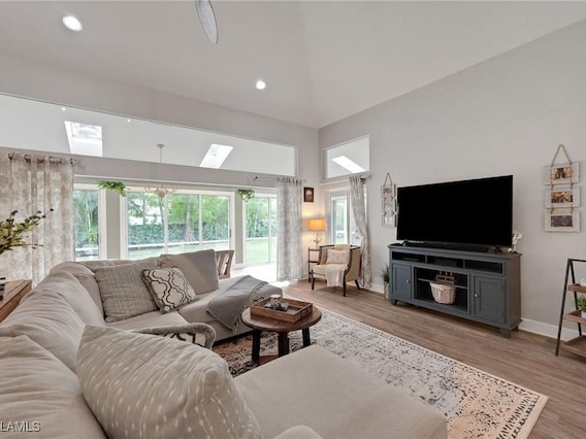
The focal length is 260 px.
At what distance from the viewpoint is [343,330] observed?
3.10m

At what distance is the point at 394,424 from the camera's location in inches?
41.0

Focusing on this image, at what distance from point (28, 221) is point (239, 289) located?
1820 millimetres

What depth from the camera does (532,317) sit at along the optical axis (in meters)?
3.02

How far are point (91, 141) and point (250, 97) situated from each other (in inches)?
99.8

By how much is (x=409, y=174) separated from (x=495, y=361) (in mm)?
2787

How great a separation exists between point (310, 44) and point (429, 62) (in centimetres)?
177

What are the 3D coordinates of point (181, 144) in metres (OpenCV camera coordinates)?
(-1.89, -1.27, 4.52)

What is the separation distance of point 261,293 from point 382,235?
269 centimetres

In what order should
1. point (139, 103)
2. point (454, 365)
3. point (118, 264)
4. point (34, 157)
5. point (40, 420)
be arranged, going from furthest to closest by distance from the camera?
point (139, 103)
point (34, 157)
point (118, 264)
point (454, 365)
point (40, 420)

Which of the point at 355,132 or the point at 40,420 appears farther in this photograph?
the point at 355,132

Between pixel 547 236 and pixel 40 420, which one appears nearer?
pixel 40 420

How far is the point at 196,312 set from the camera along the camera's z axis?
8.37 feet

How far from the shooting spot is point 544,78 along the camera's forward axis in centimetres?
293

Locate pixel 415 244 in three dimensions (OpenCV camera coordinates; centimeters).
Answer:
(188, 39, 399)

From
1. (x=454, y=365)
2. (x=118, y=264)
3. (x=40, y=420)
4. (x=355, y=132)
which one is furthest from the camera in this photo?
(x=355, y=132)

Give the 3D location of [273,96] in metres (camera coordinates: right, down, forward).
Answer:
(-0.34, -2.23, 4.78)

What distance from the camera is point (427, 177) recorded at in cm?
404

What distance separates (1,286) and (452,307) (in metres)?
4.35

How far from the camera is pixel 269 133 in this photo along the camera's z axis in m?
5.31

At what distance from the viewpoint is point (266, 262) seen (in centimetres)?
816

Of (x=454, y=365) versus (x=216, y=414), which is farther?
(x=454, y=365)

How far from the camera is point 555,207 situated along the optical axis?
112 inches
